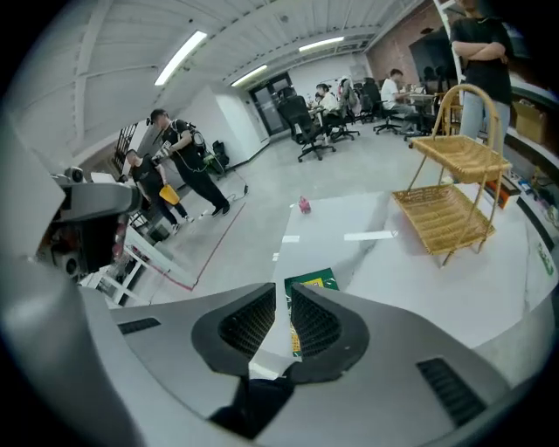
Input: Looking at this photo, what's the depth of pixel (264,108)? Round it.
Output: I'd estimate 4.66 m.
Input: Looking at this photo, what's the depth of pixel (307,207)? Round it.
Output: I'd estimate 0.46 m.
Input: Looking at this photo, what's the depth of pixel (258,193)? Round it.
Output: I'd estimate 1.86 m.
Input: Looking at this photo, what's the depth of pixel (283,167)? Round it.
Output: I'd estimate 2.30 m.
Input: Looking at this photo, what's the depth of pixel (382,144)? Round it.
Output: I'd estimate 1.64 m.
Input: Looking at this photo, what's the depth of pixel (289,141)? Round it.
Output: I'd estimate 4.05 m.
